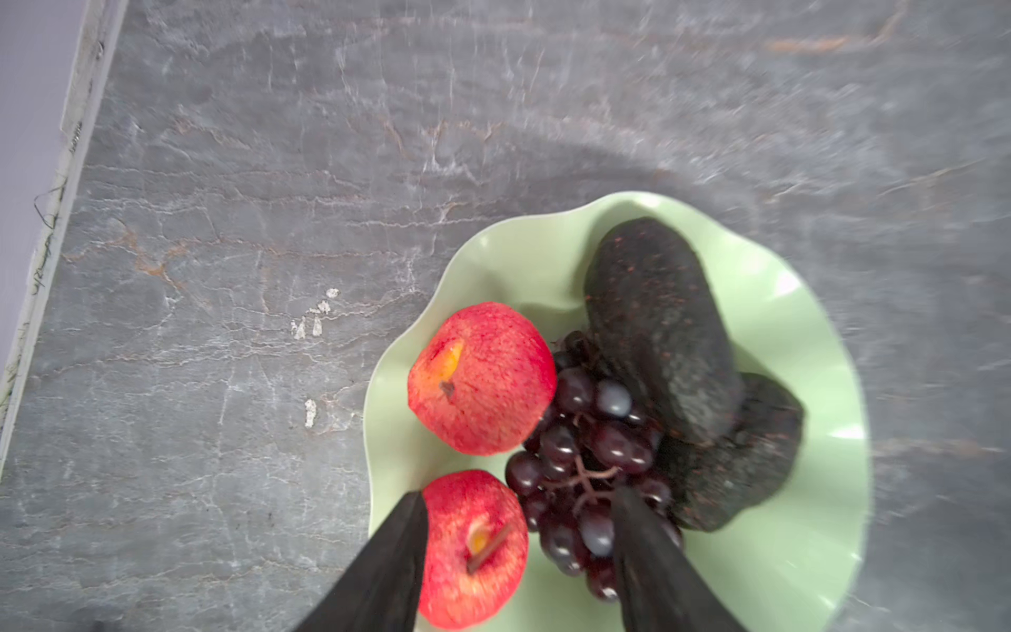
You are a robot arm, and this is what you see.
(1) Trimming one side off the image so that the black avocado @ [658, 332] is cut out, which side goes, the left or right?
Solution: Right
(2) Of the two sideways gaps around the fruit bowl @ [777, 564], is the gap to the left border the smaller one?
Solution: No
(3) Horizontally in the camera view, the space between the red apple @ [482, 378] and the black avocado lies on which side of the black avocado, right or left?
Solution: Left
